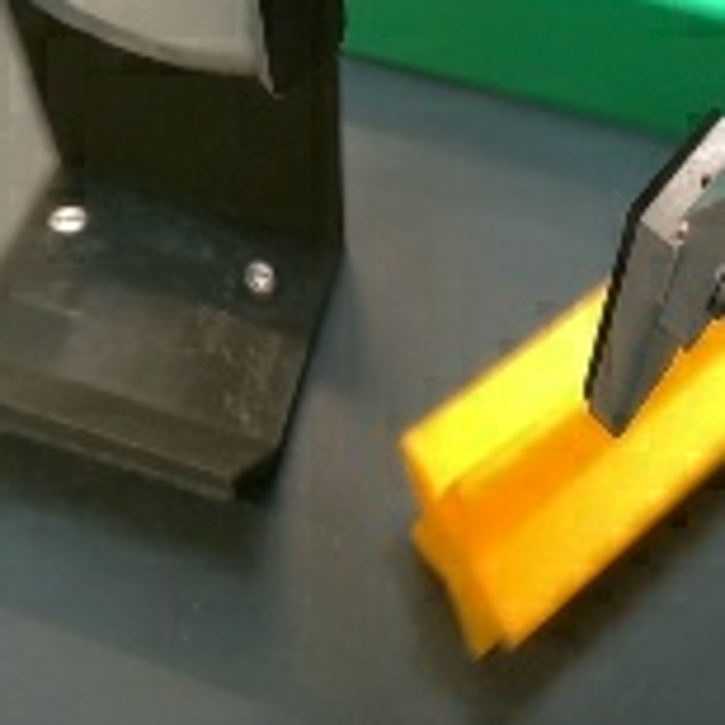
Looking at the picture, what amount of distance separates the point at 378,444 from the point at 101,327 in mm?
103

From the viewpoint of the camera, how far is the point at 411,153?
0.310 meters

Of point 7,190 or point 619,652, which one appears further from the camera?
point 7,190

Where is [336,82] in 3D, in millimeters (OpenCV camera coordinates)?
(-8, -68, 238)

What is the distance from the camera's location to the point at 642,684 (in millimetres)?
212

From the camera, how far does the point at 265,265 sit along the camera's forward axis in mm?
267

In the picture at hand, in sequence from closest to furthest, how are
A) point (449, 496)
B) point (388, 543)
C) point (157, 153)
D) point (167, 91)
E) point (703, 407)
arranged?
point (449, 496), point (703, 407), point (388, 543), point (167, 91), point (157, 153)

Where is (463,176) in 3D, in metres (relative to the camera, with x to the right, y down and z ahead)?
(0.043, -0.058, 0.304)

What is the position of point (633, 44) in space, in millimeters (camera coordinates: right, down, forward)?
(111, -98, 292)

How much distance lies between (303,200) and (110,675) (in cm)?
13.4

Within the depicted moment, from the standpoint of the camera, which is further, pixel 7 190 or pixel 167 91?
pixel 7 190

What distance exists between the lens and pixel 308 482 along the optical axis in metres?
0.244

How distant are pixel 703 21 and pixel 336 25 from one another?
0.598 ft

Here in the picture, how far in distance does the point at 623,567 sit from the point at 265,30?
0.530 feet

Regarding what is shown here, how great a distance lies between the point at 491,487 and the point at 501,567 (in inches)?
0.70

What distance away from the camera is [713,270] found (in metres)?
0.103

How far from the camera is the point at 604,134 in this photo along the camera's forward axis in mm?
315

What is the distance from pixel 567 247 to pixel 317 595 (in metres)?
0.143

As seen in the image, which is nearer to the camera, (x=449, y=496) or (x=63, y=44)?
(x=449, y=496)

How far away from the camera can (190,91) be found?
25.4 centimetres

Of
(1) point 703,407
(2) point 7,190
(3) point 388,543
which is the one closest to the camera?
(1) point 703,407

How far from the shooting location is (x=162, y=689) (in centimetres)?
21.6

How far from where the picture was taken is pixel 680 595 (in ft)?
0.734
